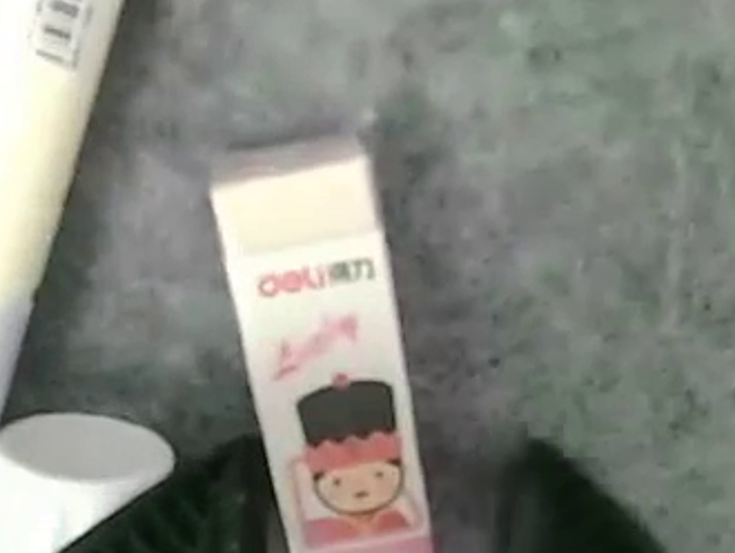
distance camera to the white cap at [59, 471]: 10.5 cm
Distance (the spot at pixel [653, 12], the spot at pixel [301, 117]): 3.9 cm
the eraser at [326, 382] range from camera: 10.6 cm
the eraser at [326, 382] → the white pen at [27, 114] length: 4.0 cm
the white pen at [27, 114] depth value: 9.7 cm
